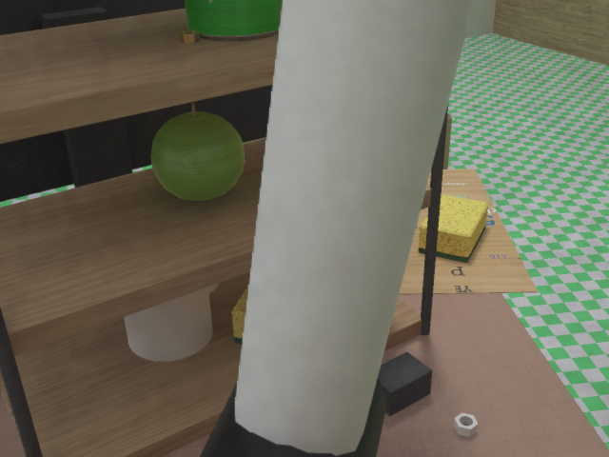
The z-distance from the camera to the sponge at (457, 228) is 0.772m.
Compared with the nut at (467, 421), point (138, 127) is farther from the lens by 0.171m.
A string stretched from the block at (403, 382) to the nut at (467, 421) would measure 0.059m.
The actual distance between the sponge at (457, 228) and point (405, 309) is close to 0.146m.
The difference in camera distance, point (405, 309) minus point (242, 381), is 0.349m.
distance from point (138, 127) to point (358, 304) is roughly 0.515m
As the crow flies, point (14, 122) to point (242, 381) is 0.190m.
